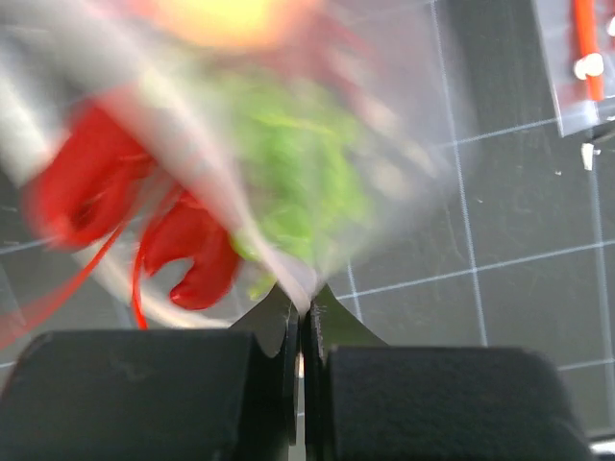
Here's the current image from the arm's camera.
I want to know how far pixel (28, 91) is from the camera. Reply in plain English.
Answer: It's roughly 31.2 centimeters from the lens.
Please compare pixel (15, 278) and pixel (550, 145) and say which is nearer to the camera. Reply in plain English.
Answer: Pixel (550, 145) sits closer.
I'd like to know how much farther pixel (117, 244) is than pixel (451, 91) from where the camera is. Reply in plain English.
Answer: Roughly 4.4 centimeters farther from the camera.
What distance separates pixel (53, 80) from the camera? Reply in plain English.
Answer: Looks like 30.9 centimeters.
Can you tell how far pixel (406, 300) is from the camera? Reply in plain English.
Answer: That's 33.1 centimeters.
Length of the straight line joining pixel (117, 244) and pixel (550, 145)? Reply in plain English.
Answer: Looks like 37.5 centimeters.
